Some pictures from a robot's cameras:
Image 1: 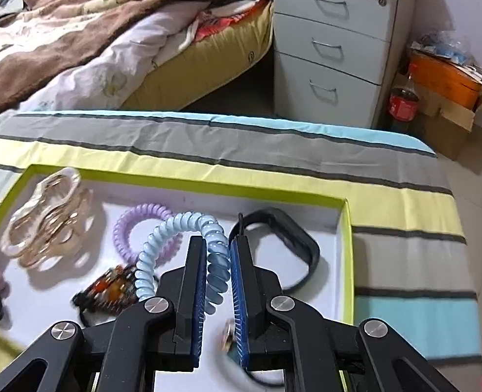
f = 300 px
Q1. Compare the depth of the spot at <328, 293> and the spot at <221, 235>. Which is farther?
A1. The spot at <328, 293>.

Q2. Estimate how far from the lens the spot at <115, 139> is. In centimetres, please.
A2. About 29.6 cm.

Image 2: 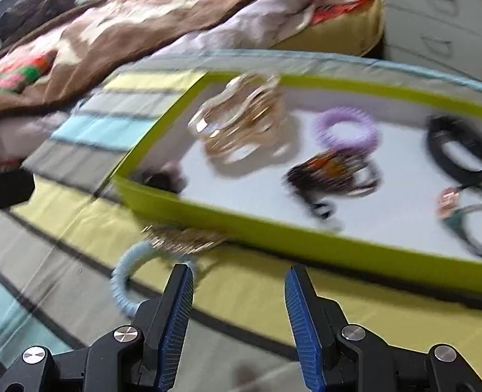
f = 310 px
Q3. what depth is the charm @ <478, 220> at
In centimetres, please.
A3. About 15.9 cm.

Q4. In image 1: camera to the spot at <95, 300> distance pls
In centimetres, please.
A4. About 17.2 cm.

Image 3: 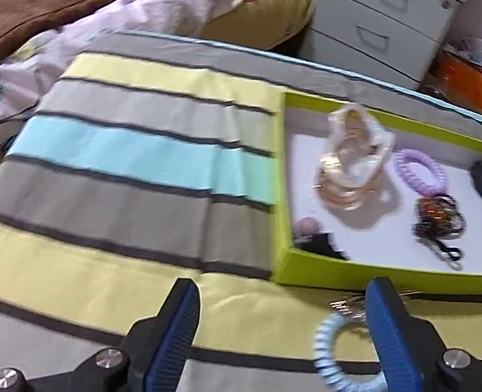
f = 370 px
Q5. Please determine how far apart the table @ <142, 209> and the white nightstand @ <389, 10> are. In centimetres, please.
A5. About 94.7 cm.

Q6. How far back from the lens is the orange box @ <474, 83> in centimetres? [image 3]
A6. About 102.7 cm.

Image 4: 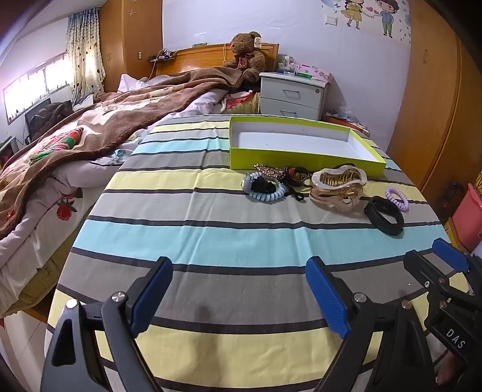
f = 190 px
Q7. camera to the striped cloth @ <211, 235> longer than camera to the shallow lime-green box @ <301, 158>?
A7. No.

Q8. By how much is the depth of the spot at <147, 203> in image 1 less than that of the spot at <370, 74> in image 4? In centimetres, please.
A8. 60.2 cm.

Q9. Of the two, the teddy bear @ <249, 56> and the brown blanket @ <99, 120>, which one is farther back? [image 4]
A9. The teddy bear.

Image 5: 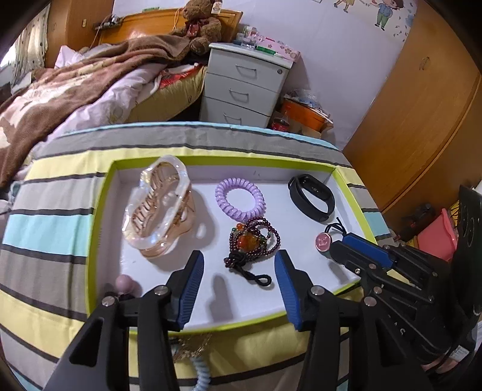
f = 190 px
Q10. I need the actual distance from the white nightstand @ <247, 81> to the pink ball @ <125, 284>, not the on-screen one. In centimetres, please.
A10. About 91.0 cm.

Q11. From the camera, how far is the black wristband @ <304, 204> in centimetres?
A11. About 20.0 cm.

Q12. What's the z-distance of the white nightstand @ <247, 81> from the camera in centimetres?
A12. About 73.1 cm.

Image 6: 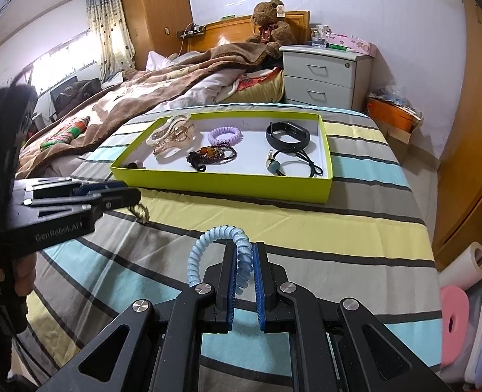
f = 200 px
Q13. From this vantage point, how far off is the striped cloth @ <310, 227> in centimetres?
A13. About 17.5 cm.

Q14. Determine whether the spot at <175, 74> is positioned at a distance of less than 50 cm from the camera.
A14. No.

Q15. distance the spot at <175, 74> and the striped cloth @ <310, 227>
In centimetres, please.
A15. About 127.5 cm.

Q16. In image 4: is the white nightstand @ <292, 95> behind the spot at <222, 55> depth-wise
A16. No.

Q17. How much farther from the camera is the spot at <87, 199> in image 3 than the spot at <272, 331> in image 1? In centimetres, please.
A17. 14.1 cm.

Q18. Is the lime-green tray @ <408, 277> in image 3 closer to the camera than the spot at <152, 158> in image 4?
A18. Yes.

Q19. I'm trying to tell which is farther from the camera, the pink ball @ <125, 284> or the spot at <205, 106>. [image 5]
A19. The spot at <205, 106>.

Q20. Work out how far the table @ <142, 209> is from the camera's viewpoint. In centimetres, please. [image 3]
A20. About 22.0 cm.

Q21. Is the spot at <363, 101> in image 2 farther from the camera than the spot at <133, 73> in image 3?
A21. No.

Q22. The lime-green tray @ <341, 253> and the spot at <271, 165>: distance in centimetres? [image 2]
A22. About 9.1 cm.

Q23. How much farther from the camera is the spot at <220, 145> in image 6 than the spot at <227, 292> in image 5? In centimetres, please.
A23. 13.3 cm.

